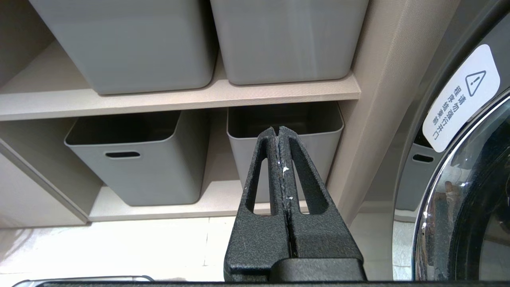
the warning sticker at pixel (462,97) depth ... 0.218 metres.
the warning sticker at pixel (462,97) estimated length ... 0.092 metres.
